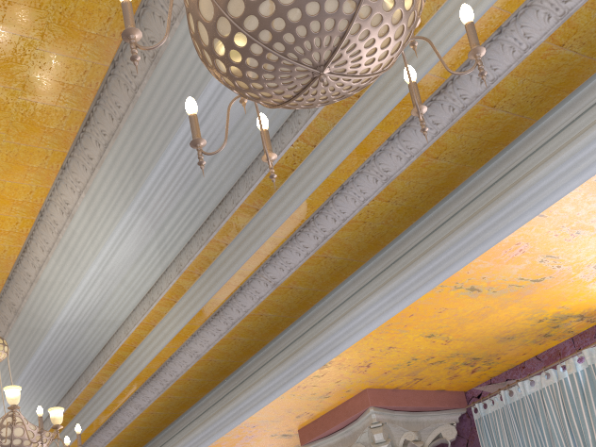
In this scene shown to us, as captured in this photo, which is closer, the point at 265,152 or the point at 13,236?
the point at 265,152

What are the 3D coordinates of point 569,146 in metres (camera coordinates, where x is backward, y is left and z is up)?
(-4.07, -1.27, 0.34)

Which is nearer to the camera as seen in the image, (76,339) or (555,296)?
(555,296)

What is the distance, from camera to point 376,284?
5289 millimetres

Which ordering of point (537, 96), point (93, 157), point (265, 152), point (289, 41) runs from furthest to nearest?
point (93, 157), point (537, 96), point (265, 152), point (289, 41)

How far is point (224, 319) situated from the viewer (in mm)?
6122

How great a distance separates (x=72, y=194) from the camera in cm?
606

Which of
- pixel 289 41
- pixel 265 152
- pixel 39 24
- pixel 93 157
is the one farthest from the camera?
pixel 93 157

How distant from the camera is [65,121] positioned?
562cm

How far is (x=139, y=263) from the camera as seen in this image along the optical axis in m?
6.29

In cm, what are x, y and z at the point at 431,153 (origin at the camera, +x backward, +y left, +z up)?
(-465, -72, 36)

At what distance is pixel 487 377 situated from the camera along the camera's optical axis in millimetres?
6610

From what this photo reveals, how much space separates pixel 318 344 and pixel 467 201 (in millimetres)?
1426

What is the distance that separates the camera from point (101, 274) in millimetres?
6447

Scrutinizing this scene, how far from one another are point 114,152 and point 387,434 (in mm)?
2964

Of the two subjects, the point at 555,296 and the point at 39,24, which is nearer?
the point at 39,24

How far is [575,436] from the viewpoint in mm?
5726

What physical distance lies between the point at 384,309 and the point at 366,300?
0.15 m

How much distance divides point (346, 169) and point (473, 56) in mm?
2164

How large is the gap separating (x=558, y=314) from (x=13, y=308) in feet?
15.5

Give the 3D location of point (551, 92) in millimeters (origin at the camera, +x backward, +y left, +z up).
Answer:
(-4389, -1263, 620)

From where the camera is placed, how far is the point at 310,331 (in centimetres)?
596

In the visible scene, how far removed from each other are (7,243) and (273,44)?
4977mm
